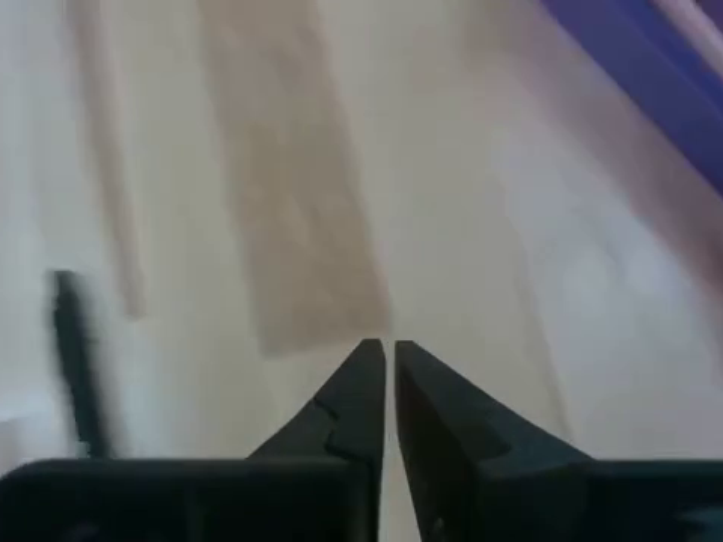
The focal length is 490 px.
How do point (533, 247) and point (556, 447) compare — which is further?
point (533, 247)

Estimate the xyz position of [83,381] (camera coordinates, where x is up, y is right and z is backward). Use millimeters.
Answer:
(-43, -107, -183)

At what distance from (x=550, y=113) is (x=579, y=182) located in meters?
0.024

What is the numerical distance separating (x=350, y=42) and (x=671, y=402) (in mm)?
155

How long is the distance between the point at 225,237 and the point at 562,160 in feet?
0.384

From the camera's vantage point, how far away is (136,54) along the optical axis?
0.640 ft

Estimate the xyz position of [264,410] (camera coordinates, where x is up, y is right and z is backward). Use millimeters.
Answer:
(-48, -33, -166)

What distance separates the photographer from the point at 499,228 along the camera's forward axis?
0.157 meters

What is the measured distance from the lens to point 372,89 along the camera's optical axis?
17.2 cm

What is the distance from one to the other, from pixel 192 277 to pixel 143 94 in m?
0.079

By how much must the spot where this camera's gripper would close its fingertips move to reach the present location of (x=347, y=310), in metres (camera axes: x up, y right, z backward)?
(0.006, -0.011, -0.055)

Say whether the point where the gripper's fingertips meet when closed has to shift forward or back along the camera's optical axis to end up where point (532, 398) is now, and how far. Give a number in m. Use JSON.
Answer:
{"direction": "forward", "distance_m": 0.040}

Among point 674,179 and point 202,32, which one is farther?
point 202,32

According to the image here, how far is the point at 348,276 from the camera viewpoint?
0.166 m

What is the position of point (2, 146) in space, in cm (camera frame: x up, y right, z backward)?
(5.4, -15.6, -20.5)

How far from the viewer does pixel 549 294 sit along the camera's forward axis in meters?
0.152

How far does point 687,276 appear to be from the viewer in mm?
145

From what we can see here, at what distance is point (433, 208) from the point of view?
16.3cm

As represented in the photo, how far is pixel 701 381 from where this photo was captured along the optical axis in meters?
0.141

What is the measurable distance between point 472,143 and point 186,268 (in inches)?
4.35

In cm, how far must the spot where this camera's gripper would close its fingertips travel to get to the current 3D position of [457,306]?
5.4

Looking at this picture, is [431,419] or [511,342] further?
[511,342]

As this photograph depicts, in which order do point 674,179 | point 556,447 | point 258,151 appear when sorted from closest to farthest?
point 556,447 → point 674,179 → point 258,151

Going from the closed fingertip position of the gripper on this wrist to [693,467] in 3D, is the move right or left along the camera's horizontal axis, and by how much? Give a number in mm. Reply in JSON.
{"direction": "right", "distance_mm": 18}

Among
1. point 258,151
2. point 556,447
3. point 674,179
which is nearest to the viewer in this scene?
point 556,447

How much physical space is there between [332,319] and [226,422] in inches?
2.05

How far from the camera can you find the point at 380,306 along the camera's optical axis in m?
0.162
